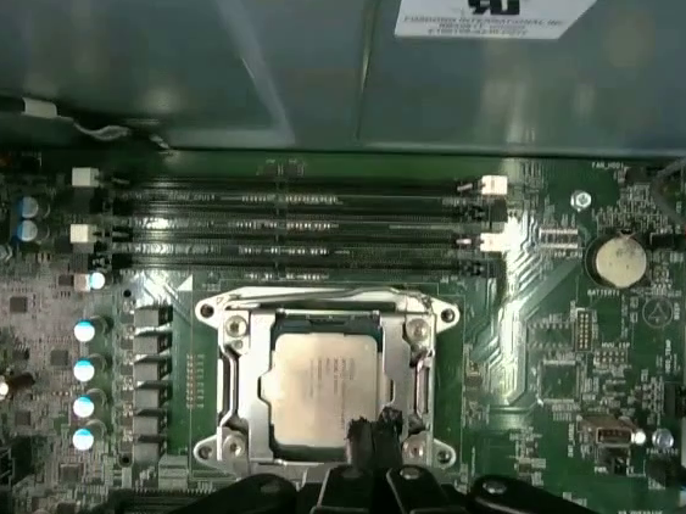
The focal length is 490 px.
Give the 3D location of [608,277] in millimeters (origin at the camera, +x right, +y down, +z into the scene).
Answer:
(103, 8, 187)

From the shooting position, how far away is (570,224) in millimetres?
192

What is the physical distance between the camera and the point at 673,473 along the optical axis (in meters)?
0.185

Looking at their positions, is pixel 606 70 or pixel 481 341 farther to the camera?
pixel 481 341

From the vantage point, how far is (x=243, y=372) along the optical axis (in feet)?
0.610

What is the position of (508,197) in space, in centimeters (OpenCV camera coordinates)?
(6.6, -2.4, 19.2)

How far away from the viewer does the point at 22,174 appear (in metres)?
0.189

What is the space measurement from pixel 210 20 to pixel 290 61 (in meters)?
0.022

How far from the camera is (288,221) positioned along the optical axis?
18.9cm

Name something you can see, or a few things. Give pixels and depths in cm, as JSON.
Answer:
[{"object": "cpu", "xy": [318, 383], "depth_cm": 18.4}]

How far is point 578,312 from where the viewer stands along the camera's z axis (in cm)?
19.3

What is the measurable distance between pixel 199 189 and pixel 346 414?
104 millimetres

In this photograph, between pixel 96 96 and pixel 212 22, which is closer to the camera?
pixel 212 22

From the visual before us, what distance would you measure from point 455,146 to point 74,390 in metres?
0.178

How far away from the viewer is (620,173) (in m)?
0.192

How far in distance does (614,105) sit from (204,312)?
0.157 meters

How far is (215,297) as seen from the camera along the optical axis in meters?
0.190

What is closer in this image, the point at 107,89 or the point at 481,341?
the point at 107,89
